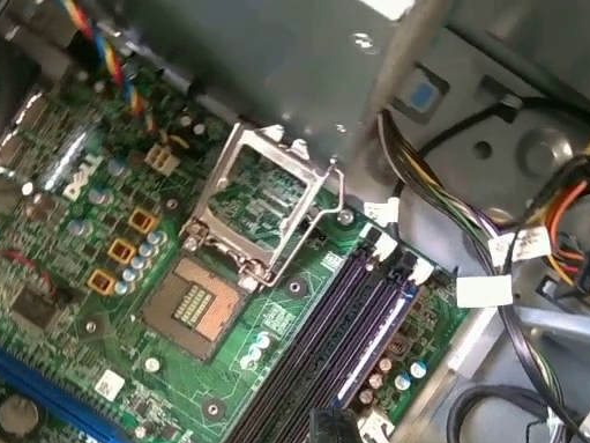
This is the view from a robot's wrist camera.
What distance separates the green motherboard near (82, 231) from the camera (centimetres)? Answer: Roughly 22.5 cm.
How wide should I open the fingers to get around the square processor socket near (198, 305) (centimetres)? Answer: My estimate is 4.1 cm.
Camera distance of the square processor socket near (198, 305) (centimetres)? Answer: The camera is 23.1 cm from the square processor socket near (198, 305).
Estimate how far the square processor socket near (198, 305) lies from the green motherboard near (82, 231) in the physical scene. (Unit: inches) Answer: About 2.7 in apart.
